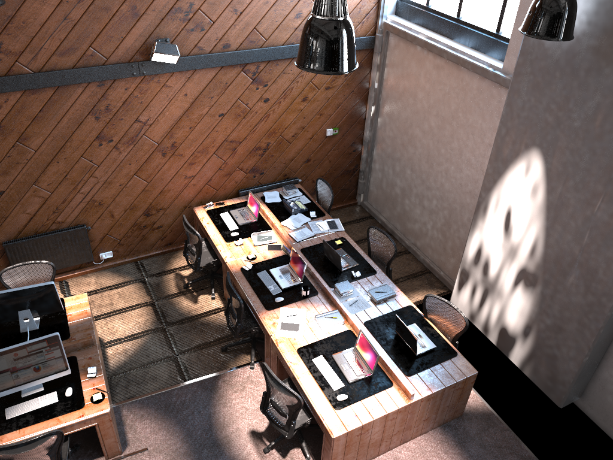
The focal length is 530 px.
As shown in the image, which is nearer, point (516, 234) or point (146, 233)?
point (516, 234)

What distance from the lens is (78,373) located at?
17.2 feet

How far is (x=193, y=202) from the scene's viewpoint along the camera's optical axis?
780 cm

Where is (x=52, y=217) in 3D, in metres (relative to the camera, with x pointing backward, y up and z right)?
(-6.91, 0.17, -3.30)

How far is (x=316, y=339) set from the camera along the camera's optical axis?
576 centimetres

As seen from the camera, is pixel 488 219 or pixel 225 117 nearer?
pixel 488 219

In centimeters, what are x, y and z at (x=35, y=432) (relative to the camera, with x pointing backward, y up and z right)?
(-472, -180, -241)

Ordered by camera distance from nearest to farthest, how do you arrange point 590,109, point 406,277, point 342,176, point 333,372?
point 590,109 → point 333,372 → point 406,277 → point 342,176

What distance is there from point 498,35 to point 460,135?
125cm

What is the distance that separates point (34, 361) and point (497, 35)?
6010 millimetres

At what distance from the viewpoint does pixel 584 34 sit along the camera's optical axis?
4.62 m

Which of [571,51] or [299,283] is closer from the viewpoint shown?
[571,51]

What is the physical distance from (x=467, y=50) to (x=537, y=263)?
2690 mm

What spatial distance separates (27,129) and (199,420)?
3.88 meters

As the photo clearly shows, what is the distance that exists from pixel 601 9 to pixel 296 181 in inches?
191

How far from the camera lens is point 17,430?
4.73 metres

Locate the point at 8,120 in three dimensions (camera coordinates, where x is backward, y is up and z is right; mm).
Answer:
(-6038, 1249, -3387)

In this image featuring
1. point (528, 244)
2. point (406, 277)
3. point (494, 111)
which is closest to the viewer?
point (528, 244)

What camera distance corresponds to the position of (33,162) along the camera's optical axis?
253 inches

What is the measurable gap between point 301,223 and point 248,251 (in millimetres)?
954

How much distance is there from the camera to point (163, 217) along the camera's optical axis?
7.70 metres

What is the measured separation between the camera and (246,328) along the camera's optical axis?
6203 mm

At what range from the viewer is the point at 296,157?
8234 mm
